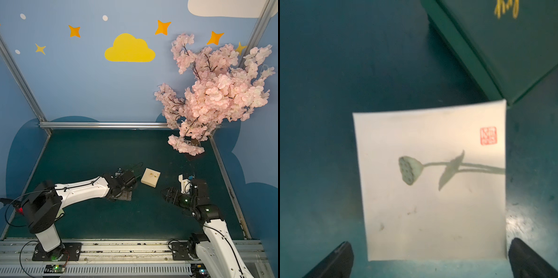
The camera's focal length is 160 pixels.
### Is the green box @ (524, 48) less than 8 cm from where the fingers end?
No.

